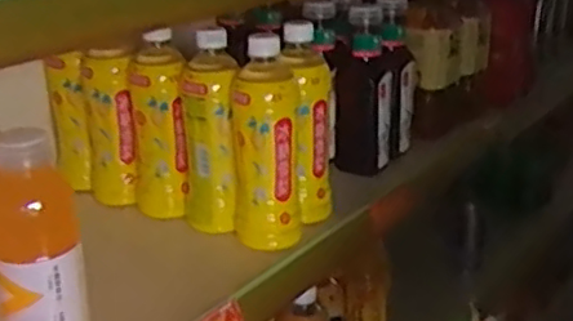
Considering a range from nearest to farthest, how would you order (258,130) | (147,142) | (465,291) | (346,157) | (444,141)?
(258,130), (147,142), (346,157), (444,141), (465,291)

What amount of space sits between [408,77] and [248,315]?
39.8 cm

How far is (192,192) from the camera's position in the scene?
830 millimetres

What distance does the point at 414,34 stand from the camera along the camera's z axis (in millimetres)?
1007

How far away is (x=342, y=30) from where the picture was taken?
0.95 metres

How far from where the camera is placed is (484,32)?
1.06 meters

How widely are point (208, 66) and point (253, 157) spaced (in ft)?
0.36

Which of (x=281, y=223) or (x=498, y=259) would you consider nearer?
(x=281, y=223)

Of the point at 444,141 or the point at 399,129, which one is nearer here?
the point at 399,129

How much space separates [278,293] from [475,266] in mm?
696

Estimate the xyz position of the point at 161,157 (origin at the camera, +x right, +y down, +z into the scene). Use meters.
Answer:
(-0.136, -0.003, 0.832)

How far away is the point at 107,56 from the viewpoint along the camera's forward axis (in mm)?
833

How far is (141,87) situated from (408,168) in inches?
14.55

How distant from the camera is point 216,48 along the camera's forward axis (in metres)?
0.75

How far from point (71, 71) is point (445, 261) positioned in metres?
0.75

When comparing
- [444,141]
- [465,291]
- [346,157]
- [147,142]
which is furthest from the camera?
[465,291]

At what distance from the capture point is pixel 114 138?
84.7cm

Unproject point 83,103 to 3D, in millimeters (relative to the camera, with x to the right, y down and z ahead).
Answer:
(-227, -63, 848)

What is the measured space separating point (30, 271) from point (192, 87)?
27.7cm

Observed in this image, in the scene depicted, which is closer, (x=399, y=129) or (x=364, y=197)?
(x=364, y=197)

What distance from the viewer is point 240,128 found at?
2.371 ft

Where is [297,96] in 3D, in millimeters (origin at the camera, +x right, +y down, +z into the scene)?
(10, -62, 729)

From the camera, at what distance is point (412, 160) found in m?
1.01
